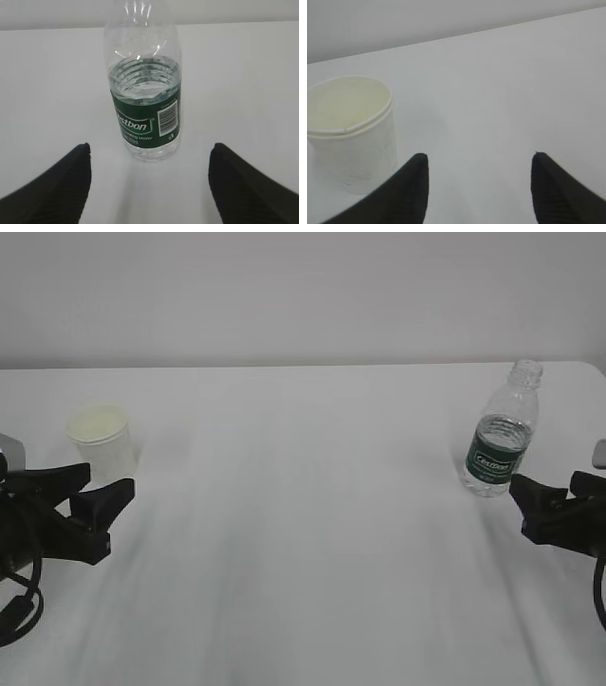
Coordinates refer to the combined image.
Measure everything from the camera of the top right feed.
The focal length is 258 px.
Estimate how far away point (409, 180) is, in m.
0.09
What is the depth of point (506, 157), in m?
0.26
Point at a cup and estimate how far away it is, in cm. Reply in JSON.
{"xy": [351, 136], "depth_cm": 17.5}
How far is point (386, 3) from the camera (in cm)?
43.3
